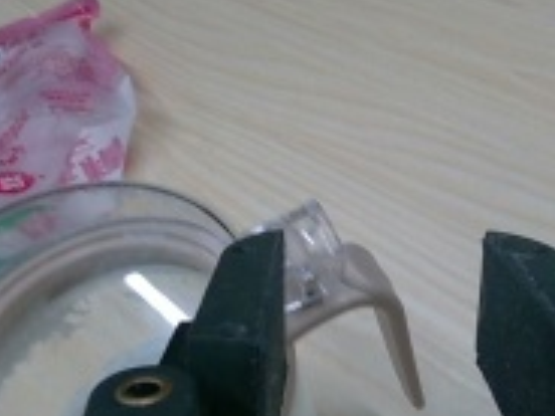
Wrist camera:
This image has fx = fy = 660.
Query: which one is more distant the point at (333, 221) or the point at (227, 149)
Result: point at (227, 149)
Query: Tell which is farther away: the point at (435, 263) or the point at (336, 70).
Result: point at (336, 70)
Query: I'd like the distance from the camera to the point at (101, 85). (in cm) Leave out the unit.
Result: 35.1
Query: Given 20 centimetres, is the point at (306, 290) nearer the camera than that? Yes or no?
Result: Yes.
